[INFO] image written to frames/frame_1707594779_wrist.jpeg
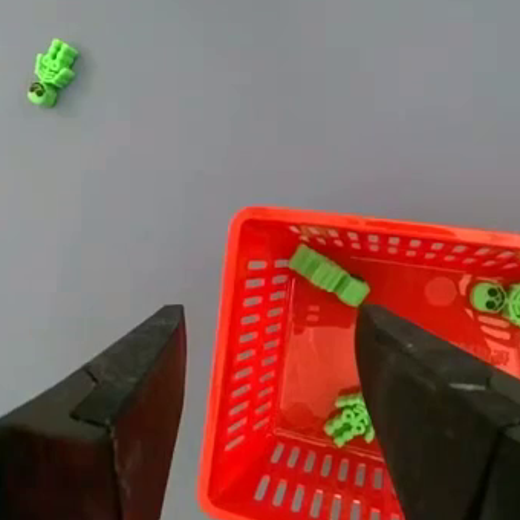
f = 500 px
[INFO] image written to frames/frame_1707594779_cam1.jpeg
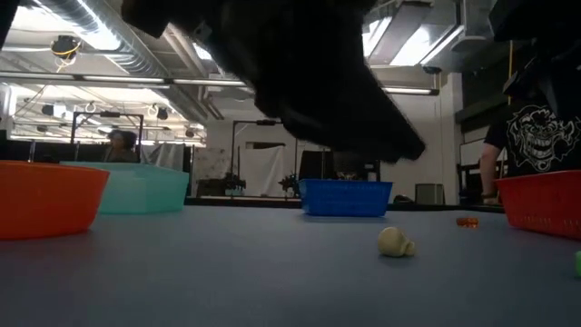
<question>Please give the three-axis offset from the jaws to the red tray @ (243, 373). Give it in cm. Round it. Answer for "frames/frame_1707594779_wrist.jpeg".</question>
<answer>0 centimetres left, 6 centimetres down and 6 centimetres forward</answer>
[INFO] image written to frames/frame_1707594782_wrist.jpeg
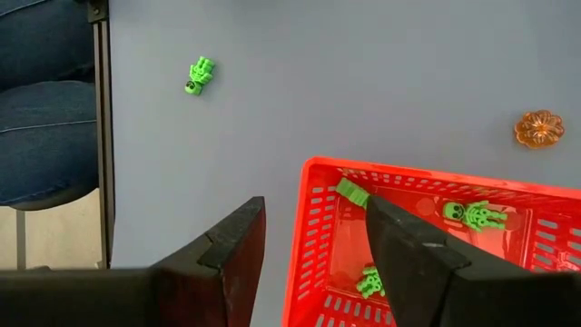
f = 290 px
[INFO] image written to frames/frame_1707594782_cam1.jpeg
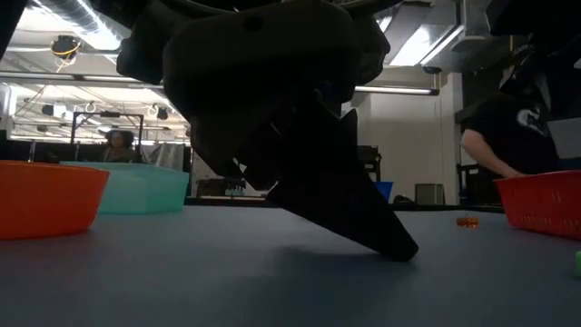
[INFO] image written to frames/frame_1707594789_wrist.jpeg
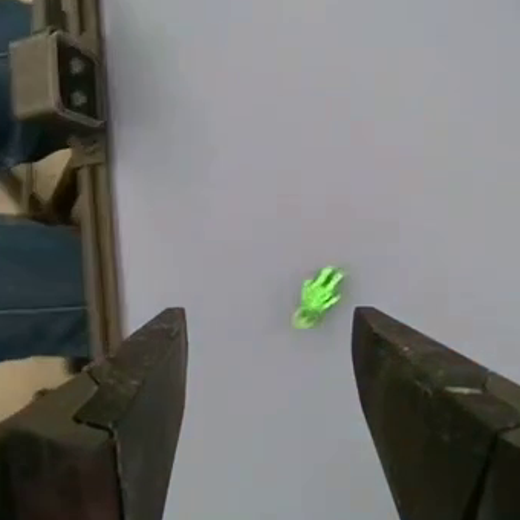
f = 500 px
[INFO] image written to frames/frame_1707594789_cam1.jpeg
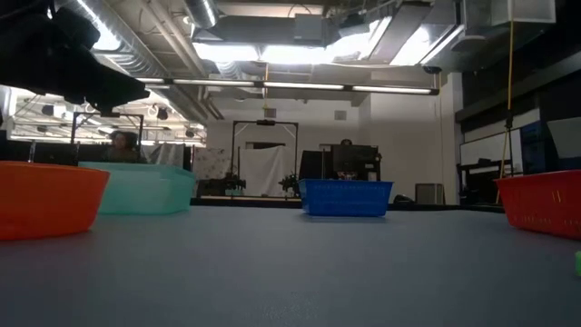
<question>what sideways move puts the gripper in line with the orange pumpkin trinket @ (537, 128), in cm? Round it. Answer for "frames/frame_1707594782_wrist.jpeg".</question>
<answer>14 centimetres right</answer>
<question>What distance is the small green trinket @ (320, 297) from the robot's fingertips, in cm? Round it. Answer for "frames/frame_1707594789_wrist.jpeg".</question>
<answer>roughly 16 centimetres</answer>
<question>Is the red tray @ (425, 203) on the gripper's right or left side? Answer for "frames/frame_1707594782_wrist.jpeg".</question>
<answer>right</answer>
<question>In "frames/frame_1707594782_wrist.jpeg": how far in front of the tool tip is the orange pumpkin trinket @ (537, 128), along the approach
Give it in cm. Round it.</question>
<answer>roughly 8 centimetres</answer>
